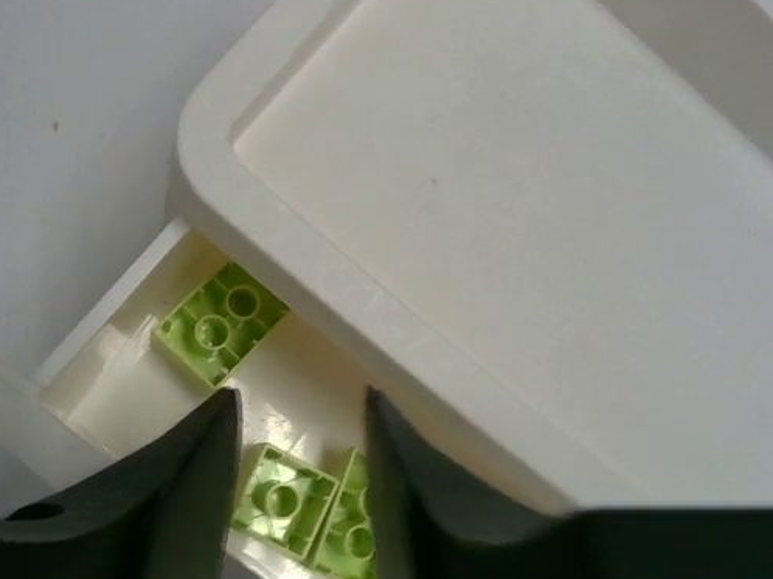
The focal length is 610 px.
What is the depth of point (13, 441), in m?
0.159
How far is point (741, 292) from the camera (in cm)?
23.2
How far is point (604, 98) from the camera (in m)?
0.232
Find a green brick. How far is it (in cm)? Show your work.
Location: (224, 318)
Edges: (189, 296), (249, 351)
Apparent size = sqrt((249 - 189)**2 + (351 - 296)**2) = 81 px
Physical size ~ 3.0 cm
Distance = focal length * physical size / apparent size = 610 * 3.0 / 81 = 22.6 cm
